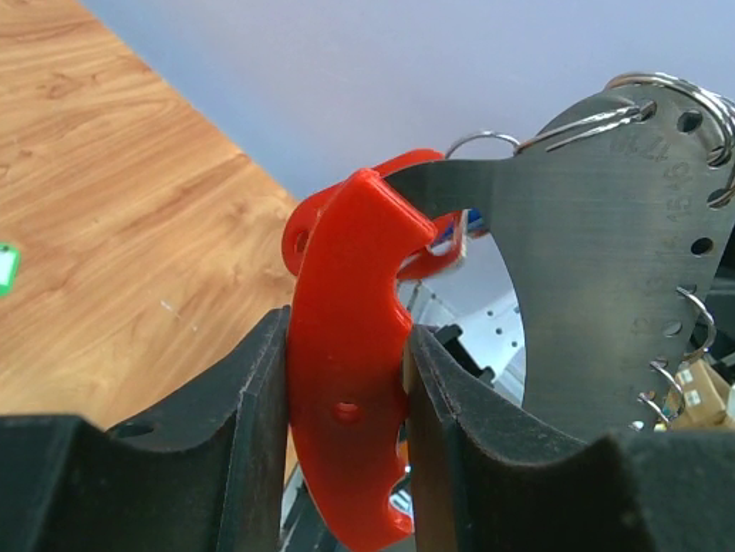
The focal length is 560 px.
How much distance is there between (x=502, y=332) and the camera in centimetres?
49.4

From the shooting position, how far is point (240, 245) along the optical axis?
62.1 centimetres

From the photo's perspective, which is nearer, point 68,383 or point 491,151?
point 68,383

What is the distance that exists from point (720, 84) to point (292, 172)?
1.756ft

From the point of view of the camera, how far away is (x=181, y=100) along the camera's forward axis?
2.345 feet

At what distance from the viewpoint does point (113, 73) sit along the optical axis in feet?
2.14

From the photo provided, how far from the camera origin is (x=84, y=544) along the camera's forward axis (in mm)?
42

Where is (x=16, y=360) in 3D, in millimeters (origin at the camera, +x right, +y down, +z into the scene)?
(-250, 60, 386)

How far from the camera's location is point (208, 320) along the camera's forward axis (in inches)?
20.65

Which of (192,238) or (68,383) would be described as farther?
(192,238)

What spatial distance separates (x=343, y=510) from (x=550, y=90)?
62.7 centimetres

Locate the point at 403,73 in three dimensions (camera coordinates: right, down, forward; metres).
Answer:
(0.044, -0.255, 0.693)

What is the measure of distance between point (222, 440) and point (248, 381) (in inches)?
0.98

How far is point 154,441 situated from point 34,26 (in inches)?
28.22

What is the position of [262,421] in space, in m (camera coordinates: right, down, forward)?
(-0.019, 0.026, 0.098)

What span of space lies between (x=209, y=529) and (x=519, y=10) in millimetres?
681

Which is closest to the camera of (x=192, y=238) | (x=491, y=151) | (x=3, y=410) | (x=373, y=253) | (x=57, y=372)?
(x=373, y=253)

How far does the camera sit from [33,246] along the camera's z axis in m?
0.45

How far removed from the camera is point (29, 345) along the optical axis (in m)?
0.40

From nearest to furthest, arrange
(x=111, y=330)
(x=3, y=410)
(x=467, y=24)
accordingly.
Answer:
(x=3, y=410) → (x=111, y=330) → (x=467, y=24)

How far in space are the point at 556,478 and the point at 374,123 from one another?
72.1 cm

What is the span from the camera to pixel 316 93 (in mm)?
732

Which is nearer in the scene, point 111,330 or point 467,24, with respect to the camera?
point 111,330
